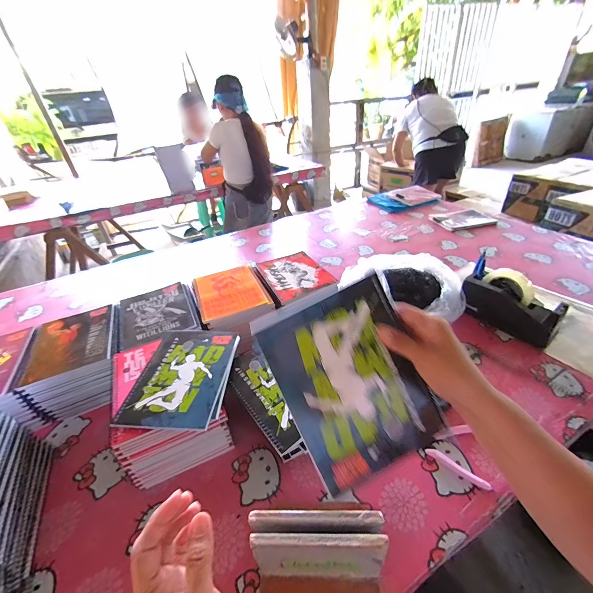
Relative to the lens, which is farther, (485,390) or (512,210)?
(512,210)

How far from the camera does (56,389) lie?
53.4cm

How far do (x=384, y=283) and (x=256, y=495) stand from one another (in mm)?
557

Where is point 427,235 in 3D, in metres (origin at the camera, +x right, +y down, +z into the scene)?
(0.524, -0.244, 1.147)

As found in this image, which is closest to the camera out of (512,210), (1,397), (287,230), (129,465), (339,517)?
(339,517)

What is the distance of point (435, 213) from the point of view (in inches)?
50.39

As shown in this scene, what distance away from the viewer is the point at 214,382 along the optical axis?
0.473 m

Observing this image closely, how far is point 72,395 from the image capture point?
21.81 inches

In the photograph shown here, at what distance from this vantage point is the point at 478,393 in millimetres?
276

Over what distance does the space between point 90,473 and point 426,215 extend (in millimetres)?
1397

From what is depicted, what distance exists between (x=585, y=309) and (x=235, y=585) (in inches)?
36.23

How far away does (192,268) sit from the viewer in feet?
3.585

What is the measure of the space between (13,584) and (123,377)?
266 mm

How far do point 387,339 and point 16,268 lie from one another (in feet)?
9.355

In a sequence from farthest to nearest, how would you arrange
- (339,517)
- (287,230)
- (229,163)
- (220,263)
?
(229,163) > (287,230) > (220,263) > (339,517)

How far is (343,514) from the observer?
12.78 inches

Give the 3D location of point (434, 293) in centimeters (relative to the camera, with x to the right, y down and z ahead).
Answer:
(35.1, -0.8, 73.1)

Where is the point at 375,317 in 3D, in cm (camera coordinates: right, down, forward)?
(8.5, 2.3, 31.2)

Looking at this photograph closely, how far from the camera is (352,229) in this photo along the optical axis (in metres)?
1.231

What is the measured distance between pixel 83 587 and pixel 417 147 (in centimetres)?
274.9

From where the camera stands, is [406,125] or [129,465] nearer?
[129,465]

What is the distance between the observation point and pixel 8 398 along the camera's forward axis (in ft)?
1.655

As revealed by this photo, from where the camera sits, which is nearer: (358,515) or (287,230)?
(358,515)
